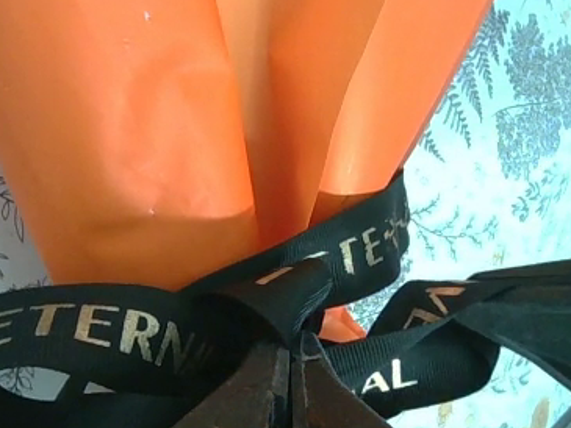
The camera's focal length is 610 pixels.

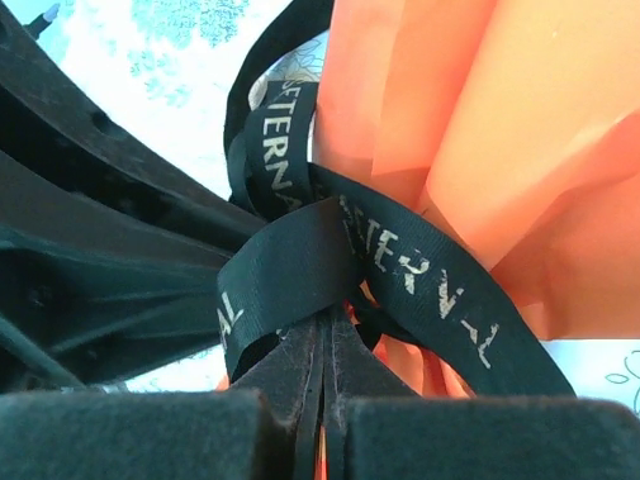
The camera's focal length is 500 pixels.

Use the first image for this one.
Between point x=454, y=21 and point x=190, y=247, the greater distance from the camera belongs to point x=454, y=21.
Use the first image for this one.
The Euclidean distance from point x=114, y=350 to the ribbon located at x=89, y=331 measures 0.6 cm.
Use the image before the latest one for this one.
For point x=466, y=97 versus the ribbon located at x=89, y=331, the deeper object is point x=466, y=97.
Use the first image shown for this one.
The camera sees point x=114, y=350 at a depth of 11.9 cm.
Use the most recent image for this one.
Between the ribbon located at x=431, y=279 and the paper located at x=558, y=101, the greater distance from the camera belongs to the ribbon.
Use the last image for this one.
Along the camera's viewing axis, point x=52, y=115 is 12.8 cm out.
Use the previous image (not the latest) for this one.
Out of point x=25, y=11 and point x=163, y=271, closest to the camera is point x=25, y=11.
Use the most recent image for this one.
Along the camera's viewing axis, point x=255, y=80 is 27.0 cm out.
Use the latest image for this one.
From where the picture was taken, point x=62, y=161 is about 13.4 cm away.
